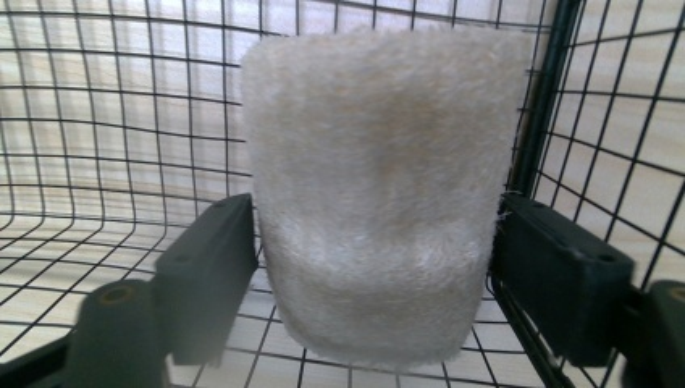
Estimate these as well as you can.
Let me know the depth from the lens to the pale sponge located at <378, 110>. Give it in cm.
4.9 centimetres
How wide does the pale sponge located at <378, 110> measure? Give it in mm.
46 millimetres
